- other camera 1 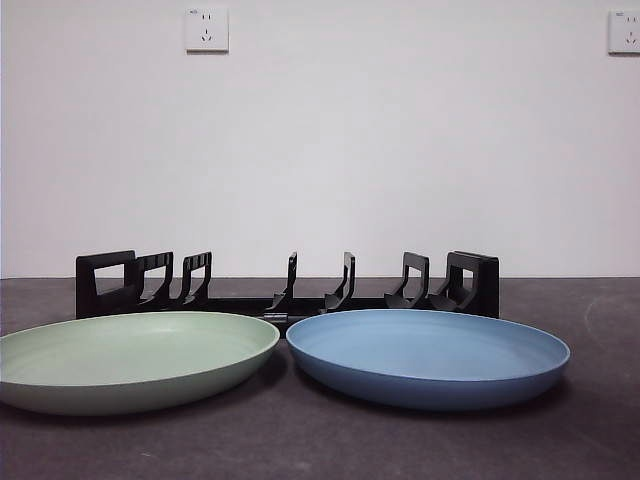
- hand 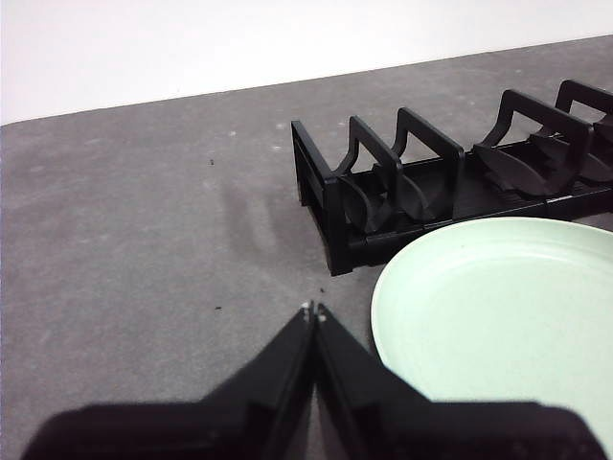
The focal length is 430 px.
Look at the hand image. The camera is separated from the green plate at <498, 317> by 275mm.
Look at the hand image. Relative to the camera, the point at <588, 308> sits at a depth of 273mm.
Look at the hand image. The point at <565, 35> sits 823mm from the camera.
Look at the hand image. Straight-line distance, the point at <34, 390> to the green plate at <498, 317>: 283mm.
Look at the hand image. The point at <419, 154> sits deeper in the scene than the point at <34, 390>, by 224mm.
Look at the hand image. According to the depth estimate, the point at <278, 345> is 101mm from the camera.
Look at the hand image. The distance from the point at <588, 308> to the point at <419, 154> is 251mm.
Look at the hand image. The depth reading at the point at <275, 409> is 73mm.
